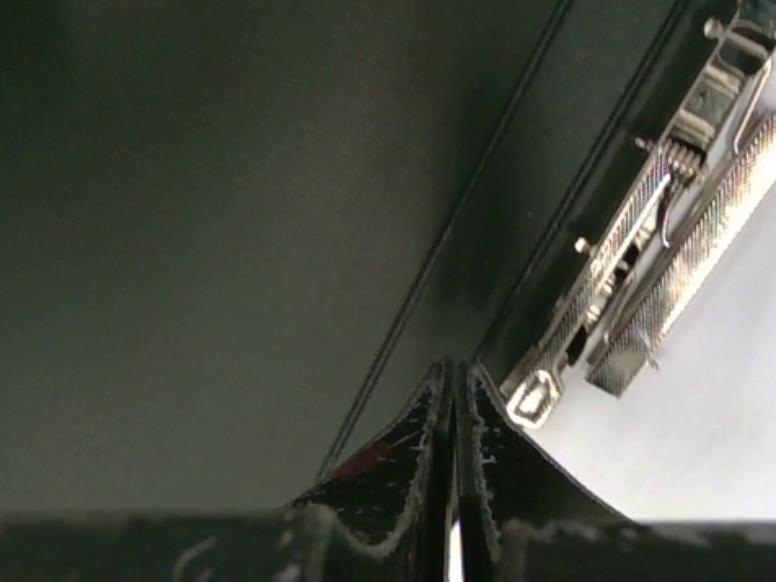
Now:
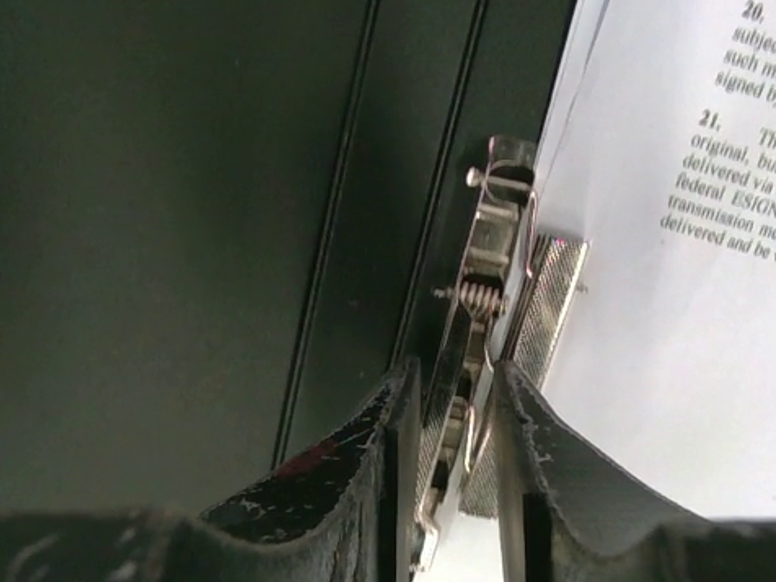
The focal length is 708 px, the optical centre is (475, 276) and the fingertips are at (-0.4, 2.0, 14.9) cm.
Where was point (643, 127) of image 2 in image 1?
out of view
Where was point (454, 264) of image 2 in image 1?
[660, 119]
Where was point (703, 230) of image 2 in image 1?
out of view
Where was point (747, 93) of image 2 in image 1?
out of view
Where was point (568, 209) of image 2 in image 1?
out of view
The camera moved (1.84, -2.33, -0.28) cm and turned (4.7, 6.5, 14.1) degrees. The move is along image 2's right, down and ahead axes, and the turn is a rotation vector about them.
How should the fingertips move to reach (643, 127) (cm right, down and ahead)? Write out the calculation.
In image 1: out of view, so can't triangulate
Depth ≈ 14.5 cm
Right of the camera = (x - centre x) × depth / focal length = (643 - 475) × 14.5 / 708 = 3.4 cm
Down from the camera = (y - centre y) × depth / focal length = (127 - 276) × 14.5 / 708 = -3.1 cm
Offset = (right, down, depth) - fingertips = (3.4, -3.1, 14.5) - (-0.4, 2.0, 14.9) = (3.8, -5.1, -0.4) cm
Would closing now pinch that exact spot? no
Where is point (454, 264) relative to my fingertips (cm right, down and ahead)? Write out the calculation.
In image 1: (660, 119)
Lens distortion: small
With the camera's turn undone = (660, 119) rotated by (-4.7, -6.5, -14.1) degrees = (540, 152)
Disparity in y = 152 - 264 = -112 px
Pixels from centre = 152 - 276 = -124 px
Depth = (focal length × move down - pixels from centre × move ahead) / disparity = (708 × (-2.33) - (-124) × (-0.28)) / (-112) = (-1649.64 - 34.72) / (-112) = -1684.36 / (-112) = 15.0 cm
Right of the camera = (x - centre x) × depth / focal length = (454 - 475) × 15.0 / 708 = -0.4 cm
Down from the camera = (y - centre y) × depth / focal length = (264 - 276) × 15.0 / 708 = -0.3 cm
Offset = (right, down, depth) - fingertips = (-0.4, -0.3, 15.0) - (-0.4, 2.0, 14.9) = (0.0, -2.3, 0.1) cm
Would closing now pinch that exact spot? no
